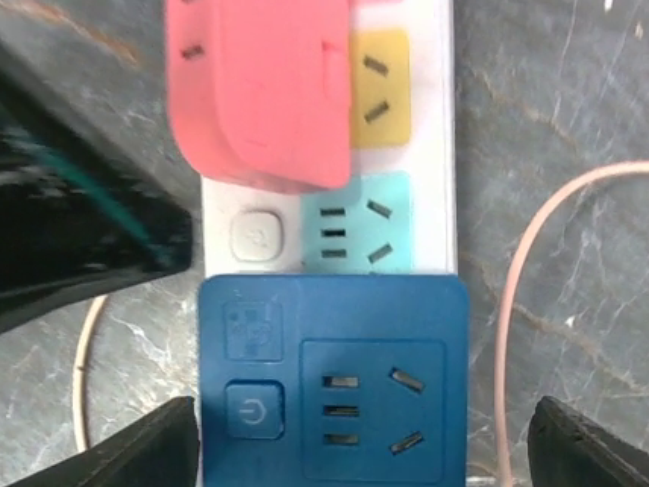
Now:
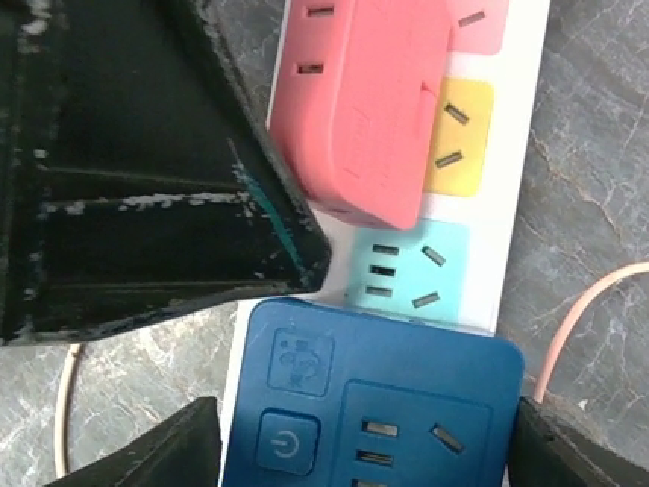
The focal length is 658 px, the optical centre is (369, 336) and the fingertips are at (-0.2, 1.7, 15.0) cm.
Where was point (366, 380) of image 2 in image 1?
[319, 338]
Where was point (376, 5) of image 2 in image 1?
out of view
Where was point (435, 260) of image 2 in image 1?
[382, 212]
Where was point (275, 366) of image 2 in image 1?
[230, 339]
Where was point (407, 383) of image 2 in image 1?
[358, 333]
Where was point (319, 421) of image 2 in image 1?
[281, 384]
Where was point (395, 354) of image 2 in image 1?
[341, 307]
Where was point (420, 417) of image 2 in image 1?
[377, 364]
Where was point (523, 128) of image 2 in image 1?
[443, 64]
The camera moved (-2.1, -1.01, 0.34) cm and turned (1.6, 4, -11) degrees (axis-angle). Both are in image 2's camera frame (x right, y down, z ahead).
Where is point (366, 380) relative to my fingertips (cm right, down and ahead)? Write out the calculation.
Same point in image 1: (319, 338)
Lens distortion: small
Corrected for the turn = (319, 338) rotated by (-1.6, -4, 11) degrees = (272, 342)
Disparity in x = 272 - 366 = -94 px
Pixels from centre = 272 - 369 = -97 px
Depth = (focal length * move right - pixels from centre * move ahead) / disparity = (658 * (-2.1) - (-97) * 0.34) / (-94) = (-1381.8 - (-32.98)) / (-94) = -1348.82 / (-94) = 14.3 cm
Right of the camera = (x - centre x) * depth / focal length = (366 - 369) * 14.3 / 658 = -0.1 cm
Down from the camera = (y - centre y) * depth / focal length = (380 - 336) * 14.3 / 658 = 1.0 cm
Offset = (right, down, depth) - fingertips = (-0.1, 1.0, 14.3) - (-0.2, 1.7, 15.0) = (0.1, -0.7, -0.7) cm
Between the fingers? yes
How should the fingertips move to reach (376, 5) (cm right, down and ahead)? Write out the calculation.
Same point in image 1: out of view, so can't triangulate
Estimated depth ~ 14.5 cm
Right of the camera = (x - centre x) * depth / focal length = (376 - 369) * 14.5 / 658 = 0.2 cm
Down from the camera = (y - centre y) * depth / focal length = (5 - 336) * 14.5 / 658 = -7.3 cm
Offset = (right, down, depth) - fingertips = (0.2, -7.3, 14.5) - (-0.2, 1.7, 15.0) = (0.4, -9.0, -0.5) cm
Between the fingers? no
